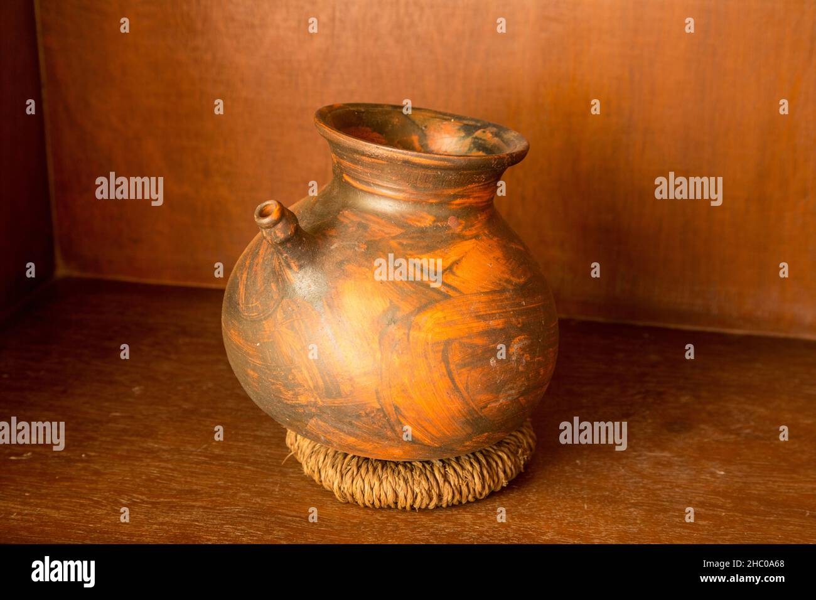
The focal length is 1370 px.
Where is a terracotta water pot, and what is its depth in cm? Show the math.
Location: (396, 292)
Edge pixels: (374, 456), (420, 108)
Apparent size = √((420 − 374)² + (456 − 108)²) = 351 px
Physical size ≈ 21.3 cm
Distance from the camera = focal length × physical size / apparent size = 1370 × 21.3 / 351 = 83.1 cm
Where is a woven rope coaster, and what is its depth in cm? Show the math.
Location: (413, 474)
Edge pixels: (306, 474), (521, 469)
Apparent size = √((521 − 306)² + (474 − 469)²) = 215 px
Physical size ≈ 13.9 cm
Distance from the camera = focal length × physical size / apparent size = 1370 × 13.9 / 215 = 88.6 cm
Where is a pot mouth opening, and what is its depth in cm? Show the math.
Location: (418, 133)
Edge pixels: (316, 121), (528, 149)
Apparent size = √((528 − 316)² + (149 − 121)²) = 214 px
Physical size ≈ 14.3 cm
Distance from the camera = focal length × physical size / apparent size = 1370 × 14.3 / 214 = 91.5 cm
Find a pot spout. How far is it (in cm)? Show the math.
Location: (285, 233)
Edge pixels: (261, 203), (307, 263)
Apparent size = √((307 − 261)² + (263 − 203)²) = 76 px
Physical size ≈ 4.4 cm
Distance from the camera = focal length × physical size / apparent size = 1370 × 4.4 / 76 = 79.3 cm
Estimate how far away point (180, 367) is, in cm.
105.8
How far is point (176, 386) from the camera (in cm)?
102.7
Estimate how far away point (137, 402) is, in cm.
100.0
